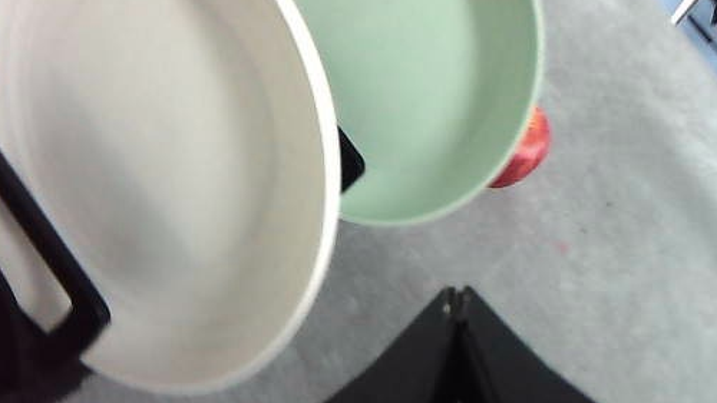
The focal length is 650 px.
> Where's the green plate @ (x=405, y=32) relative to the claw, left or right?
left
> Where's the yellow plate @ (x=146, y=118) relative to the claw, left or right?
left
> I'd like to know the vertical offset, gripper frame, from my fingers' line to the green plate @ (x=405, y=32). (in cm) No need to be exact. Digits only. Positive means down.
-2
> How far into the scene is the green plate @ (x=405, y=32), counting from the camera, in cm? No need to be exact. Digits only.
36
> Would the yellow plate @ (x=146, y=118) remain out ahead of the end effector after it moves 8cm forward? True or false?
true
